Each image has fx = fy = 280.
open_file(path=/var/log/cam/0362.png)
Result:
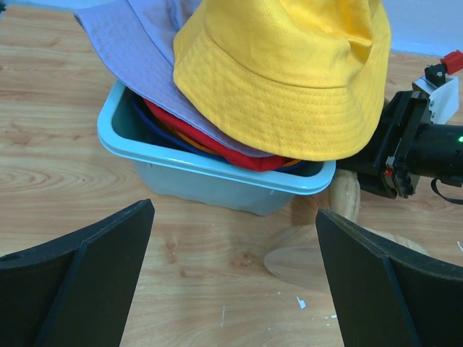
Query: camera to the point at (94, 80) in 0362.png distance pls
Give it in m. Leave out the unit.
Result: 0.444
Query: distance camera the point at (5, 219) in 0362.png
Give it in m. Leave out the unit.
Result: 0.331
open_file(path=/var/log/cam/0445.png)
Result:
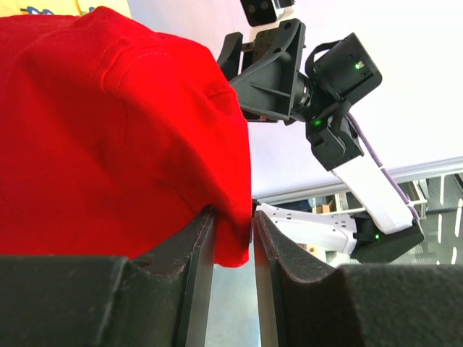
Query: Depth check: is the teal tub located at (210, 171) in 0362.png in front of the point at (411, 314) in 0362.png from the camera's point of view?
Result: No.
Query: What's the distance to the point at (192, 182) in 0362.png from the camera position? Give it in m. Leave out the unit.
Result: 0.293
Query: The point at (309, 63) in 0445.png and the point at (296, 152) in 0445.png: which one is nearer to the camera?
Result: point at (309, 63) in 0445.png
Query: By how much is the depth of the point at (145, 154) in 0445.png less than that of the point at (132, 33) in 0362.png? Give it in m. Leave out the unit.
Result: 0.105
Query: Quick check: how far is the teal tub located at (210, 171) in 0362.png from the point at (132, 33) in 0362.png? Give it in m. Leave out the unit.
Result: 0.138
